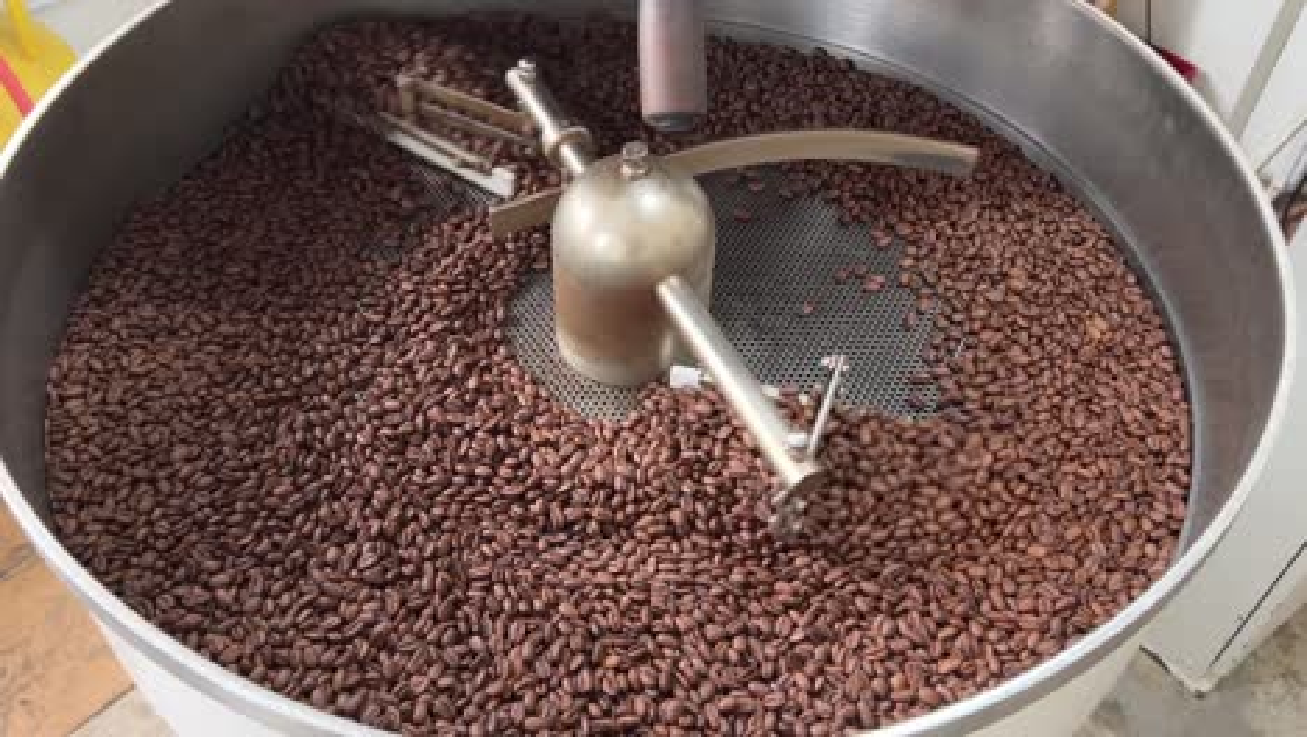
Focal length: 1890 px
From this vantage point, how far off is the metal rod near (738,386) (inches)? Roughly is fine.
39 inches

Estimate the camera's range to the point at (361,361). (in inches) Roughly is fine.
46 inches

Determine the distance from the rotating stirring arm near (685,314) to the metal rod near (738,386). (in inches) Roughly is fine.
2 inches

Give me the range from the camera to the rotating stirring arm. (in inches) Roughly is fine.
40 inches

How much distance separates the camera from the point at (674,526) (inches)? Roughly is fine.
42 inches

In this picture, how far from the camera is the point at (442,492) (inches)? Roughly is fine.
43 inches

